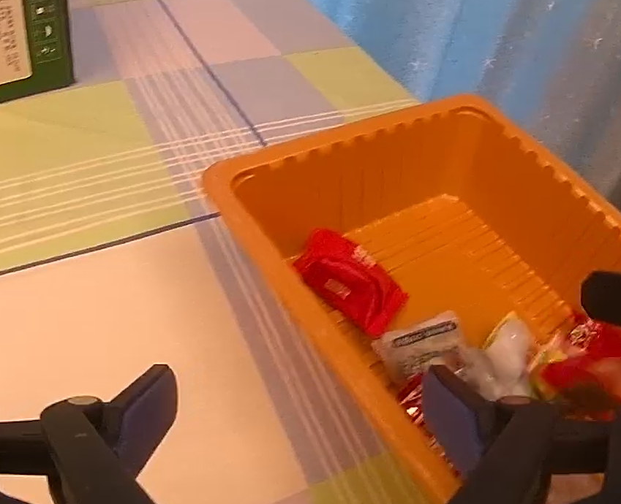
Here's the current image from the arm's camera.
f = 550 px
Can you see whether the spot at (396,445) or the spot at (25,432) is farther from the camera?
spot at (396,445)

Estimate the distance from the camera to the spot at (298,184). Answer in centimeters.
30.2

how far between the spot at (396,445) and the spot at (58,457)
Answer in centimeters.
14.2

